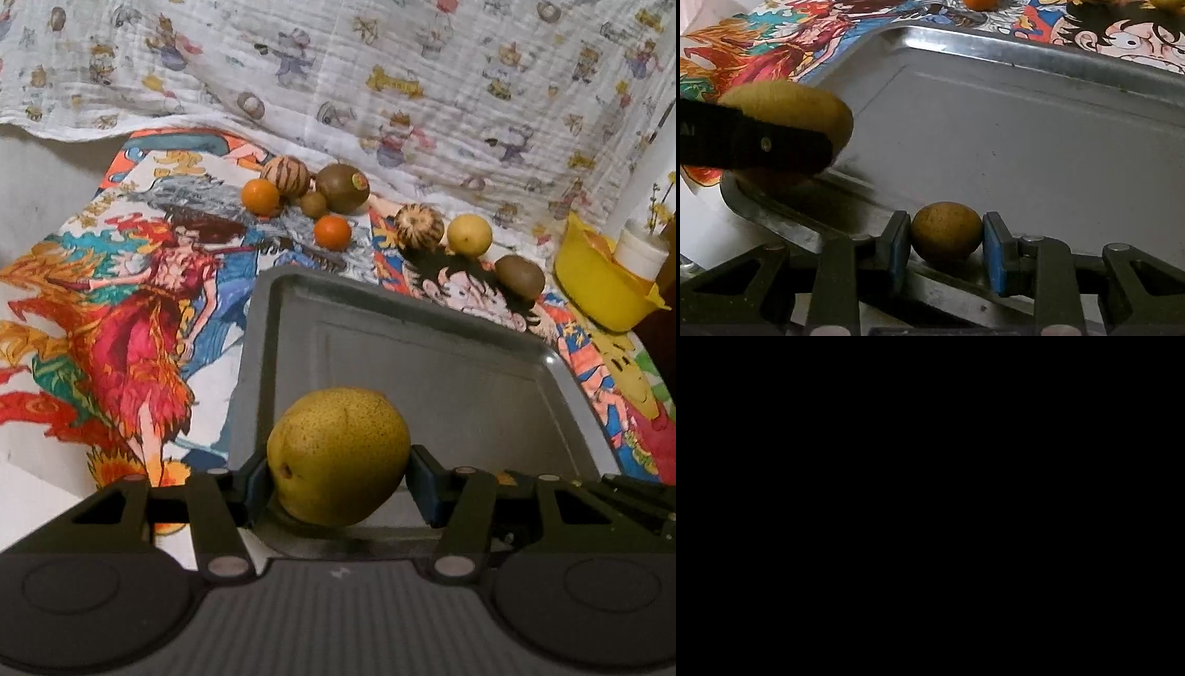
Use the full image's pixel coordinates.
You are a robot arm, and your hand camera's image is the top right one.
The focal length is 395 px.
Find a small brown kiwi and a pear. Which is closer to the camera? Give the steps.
Small brown kiwi: pixel (945, 231), depth: about 13.2 cm
Pear: pixel (795, 107), depth: about 16.8 cm
Depths: 13.2 < 16.8
Answer: small brown kiwi
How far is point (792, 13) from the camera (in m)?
0.351
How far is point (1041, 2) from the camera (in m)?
0.346
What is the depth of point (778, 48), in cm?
31.1
